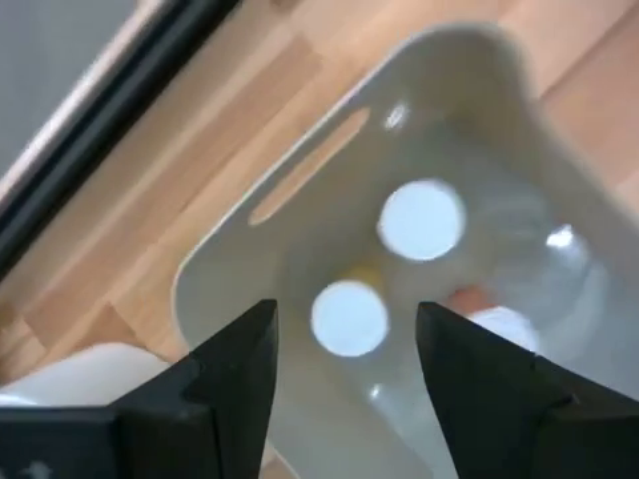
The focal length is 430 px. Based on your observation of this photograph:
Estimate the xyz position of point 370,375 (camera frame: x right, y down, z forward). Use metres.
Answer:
(0.026, 0.069, 0.219)

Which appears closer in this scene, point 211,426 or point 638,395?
point 211,426

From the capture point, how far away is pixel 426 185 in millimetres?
146

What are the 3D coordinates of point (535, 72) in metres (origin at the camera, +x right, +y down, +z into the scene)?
(0.097, -0.075, 0.196)

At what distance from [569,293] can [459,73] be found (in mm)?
117

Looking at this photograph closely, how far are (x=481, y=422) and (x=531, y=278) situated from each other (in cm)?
14.5

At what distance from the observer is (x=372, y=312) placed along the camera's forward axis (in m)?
0.153

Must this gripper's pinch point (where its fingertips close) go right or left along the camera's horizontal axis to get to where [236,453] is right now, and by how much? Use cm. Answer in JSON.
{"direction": "left", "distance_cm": 2.1}

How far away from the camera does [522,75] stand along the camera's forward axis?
12.8cm

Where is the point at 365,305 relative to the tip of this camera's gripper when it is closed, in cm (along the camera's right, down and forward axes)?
(0.9, 0.3, 4.4)

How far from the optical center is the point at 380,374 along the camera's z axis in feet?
0.717

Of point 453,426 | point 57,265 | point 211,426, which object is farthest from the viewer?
point 57,265

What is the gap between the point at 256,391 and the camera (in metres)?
0.081

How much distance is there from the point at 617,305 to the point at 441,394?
0.151 m

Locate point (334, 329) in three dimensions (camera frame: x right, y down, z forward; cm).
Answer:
(0.5, 3.3, 15.7)

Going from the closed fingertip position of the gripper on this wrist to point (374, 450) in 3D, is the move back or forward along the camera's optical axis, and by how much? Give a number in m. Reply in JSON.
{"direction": "forward", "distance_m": 0.074}

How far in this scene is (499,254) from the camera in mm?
203

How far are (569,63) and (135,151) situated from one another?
21.9cm

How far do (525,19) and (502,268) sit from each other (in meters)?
0.113

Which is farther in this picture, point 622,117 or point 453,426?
point 622,117

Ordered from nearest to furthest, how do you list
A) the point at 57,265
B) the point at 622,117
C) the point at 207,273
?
the point at 207,273 < the point at 622,117 < the point at 57,265

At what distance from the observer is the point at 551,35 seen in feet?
0.634

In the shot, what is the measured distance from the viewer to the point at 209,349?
0.076 m

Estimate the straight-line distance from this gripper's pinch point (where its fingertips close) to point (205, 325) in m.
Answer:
0.074

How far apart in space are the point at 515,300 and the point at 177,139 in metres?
0.190

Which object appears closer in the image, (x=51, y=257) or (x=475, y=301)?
(x=475, y=301)

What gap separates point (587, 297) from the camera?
0.648 feet
